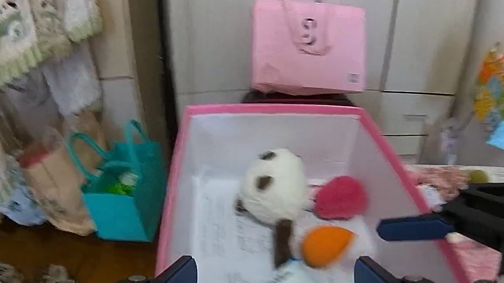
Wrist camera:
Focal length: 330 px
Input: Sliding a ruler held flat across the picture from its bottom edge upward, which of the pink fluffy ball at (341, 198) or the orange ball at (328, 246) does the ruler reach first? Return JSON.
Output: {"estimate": "the orange ball"}
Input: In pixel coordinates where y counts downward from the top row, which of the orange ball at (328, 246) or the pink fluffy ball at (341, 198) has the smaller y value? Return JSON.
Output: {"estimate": "the pink fluffy ball"}
